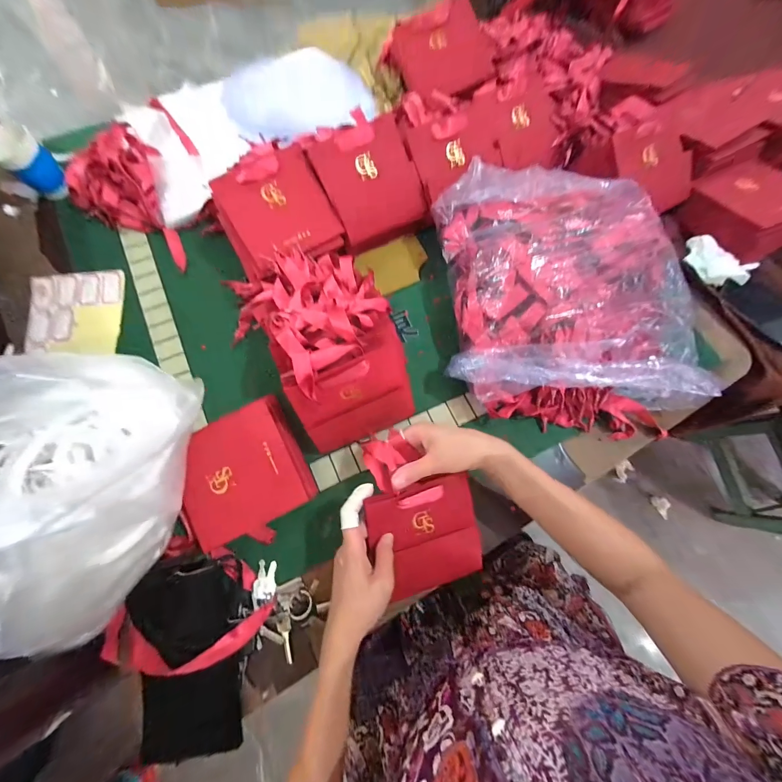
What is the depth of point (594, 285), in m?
0.422
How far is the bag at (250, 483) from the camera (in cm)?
43.9
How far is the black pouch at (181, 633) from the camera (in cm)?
38.6
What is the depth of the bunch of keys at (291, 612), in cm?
41.5
